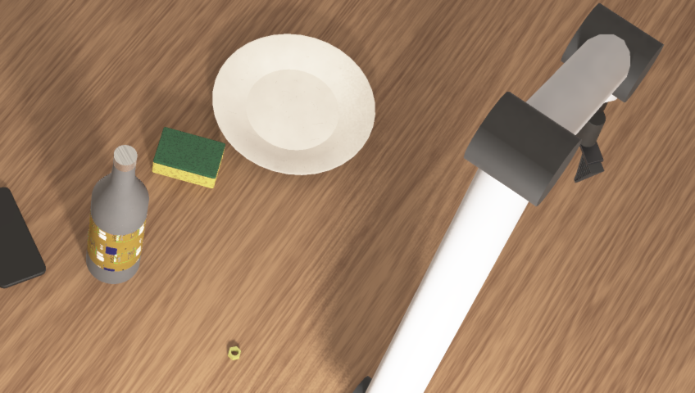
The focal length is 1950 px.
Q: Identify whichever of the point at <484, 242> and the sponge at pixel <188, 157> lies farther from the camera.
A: The sponge at pixel <188, 157>
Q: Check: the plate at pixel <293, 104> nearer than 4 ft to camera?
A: No
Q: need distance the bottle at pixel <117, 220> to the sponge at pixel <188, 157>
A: Around 0.9 ft
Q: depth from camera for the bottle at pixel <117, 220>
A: Around 8.4 ft
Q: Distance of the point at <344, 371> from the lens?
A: Around 8.9 ft
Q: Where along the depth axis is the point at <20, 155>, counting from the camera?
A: Around 9.2 ft
